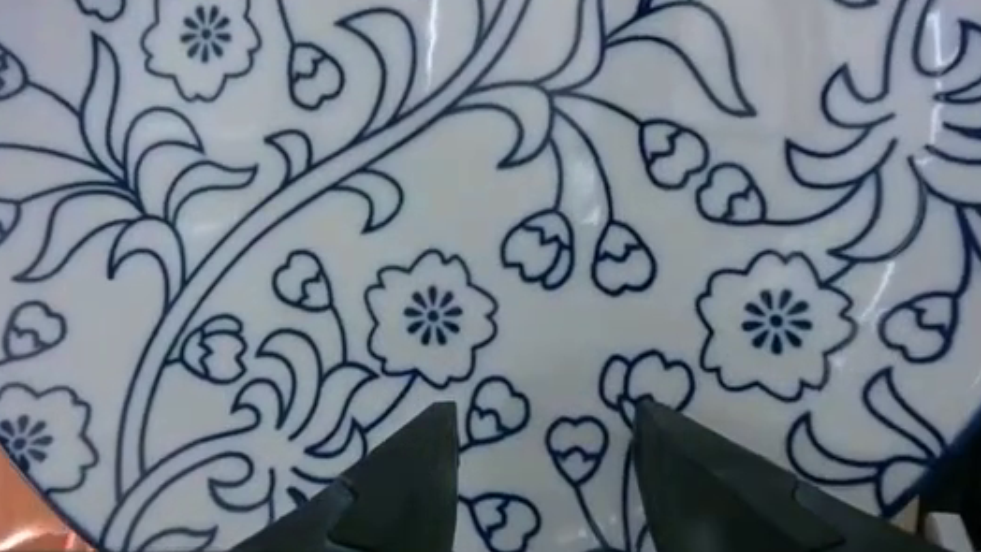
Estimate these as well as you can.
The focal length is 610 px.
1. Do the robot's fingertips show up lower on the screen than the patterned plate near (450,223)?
yes
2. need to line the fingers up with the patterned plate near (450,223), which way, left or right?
left
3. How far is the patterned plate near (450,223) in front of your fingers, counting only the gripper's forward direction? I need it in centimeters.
1.5
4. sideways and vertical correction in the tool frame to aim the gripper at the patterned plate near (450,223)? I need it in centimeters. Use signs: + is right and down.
(-1.8, -3.4)
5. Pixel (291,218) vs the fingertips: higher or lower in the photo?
higher
